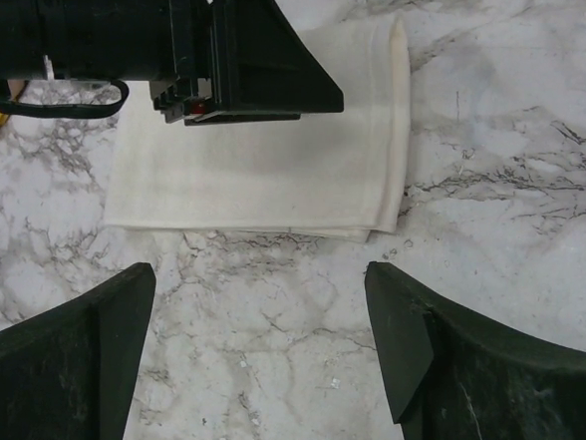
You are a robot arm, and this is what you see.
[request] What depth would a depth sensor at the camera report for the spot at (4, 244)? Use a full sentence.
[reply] By my estimate, the spot at (4, 244) is 56.1cm from the camera.
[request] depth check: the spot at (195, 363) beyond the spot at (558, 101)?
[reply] Yes.
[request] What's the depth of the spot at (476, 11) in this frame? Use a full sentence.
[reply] The spot at (476, 11) lies at roughly 29.7cm from the camera.
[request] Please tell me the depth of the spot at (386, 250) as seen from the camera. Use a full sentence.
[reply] From the viewpoint of this photo, the spot at (386, 250) is 31.0cm away.
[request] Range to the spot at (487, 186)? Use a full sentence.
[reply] Looking through the camera, the spot at (487, 186) is about 28.2cm away.
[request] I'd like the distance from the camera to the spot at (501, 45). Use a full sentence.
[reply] From the lens, the spot at (501, 45) is about 28.7cm away.
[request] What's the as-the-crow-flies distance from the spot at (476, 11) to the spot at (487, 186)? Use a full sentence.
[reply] The distance separating the spot at (476, 11) and the spot at (487, 186) is roughly 12.2cm.
